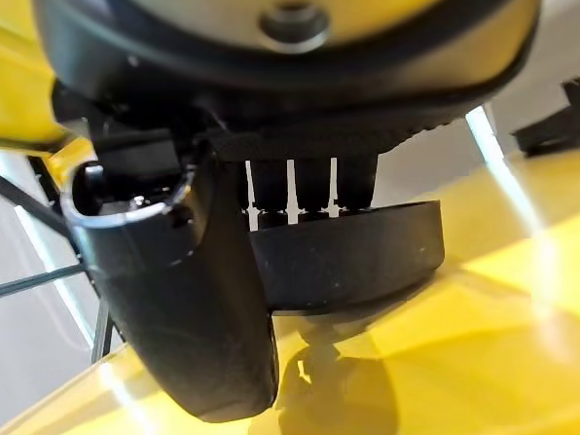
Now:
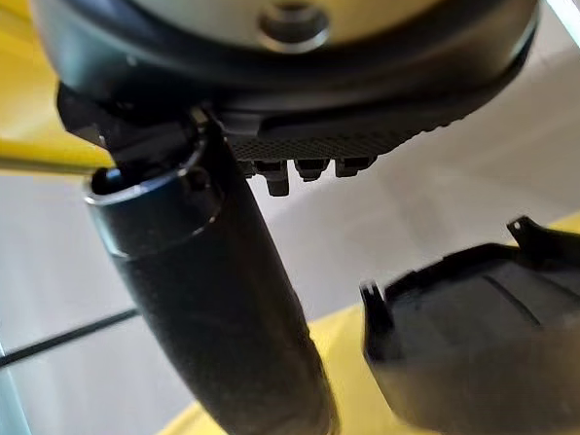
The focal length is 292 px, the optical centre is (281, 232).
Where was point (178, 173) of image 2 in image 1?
moved
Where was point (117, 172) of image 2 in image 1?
on the gripper
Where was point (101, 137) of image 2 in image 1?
on the gripper
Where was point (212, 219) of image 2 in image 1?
on the gripper
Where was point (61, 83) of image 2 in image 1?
on the gripper
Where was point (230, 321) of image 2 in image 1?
on the gripper
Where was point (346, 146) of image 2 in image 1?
on the gripper
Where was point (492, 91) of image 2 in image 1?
on the gripper
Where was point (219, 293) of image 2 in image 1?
on the gripper
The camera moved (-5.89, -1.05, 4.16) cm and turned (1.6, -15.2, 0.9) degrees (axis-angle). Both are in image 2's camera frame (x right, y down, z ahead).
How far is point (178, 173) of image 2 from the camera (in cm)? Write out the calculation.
Match in image 1: it moved, so can't triangulate
Estimated depth: about 5.5 cm
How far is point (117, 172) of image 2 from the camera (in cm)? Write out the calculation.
Match in image 1: it moves with the camera, so can't triangulate
Estimated depth: about 5.9 cm
